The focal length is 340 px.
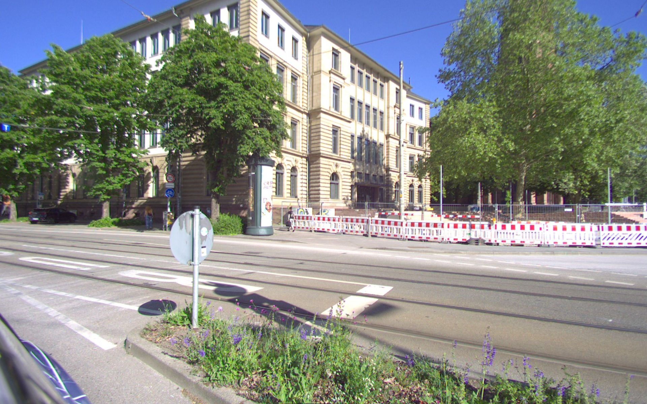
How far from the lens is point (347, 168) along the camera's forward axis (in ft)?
123

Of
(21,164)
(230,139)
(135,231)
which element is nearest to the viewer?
(230,139)

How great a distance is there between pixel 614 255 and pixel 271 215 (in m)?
15.8

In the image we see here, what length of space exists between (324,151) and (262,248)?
2205 cm

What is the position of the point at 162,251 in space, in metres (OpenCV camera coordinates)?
(-5.55, 1.75, 12.00)

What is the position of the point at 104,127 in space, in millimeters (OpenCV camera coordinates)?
(-15184, -5097, 23924)

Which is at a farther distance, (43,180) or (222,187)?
(43,180)

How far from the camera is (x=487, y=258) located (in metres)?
11.4

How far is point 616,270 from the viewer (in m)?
8.70

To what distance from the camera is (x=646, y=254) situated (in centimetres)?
1309

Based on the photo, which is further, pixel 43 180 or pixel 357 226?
pixel 43 180

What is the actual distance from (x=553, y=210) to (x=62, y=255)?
6809 cm

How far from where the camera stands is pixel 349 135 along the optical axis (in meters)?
38.1

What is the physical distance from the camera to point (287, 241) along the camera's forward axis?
16.9 meters

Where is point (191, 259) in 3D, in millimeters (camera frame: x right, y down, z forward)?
(-3735, 1661, 9874)

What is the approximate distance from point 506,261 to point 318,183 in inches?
966

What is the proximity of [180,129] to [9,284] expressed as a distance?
1202 centimetres

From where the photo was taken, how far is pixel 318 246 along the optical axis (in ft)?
49.3

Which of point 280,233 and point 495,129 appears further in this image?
point 495,129

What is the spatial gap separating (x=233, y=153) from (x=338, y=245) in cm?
860

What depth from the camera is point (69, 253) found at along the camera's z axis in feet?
36.9

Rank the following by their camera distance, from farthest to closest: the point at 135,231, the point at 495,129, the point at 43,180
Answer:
the point at 43,180 > the point at 495,129 > the point at 135,231

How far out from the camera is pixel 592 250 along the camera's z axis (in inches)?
532
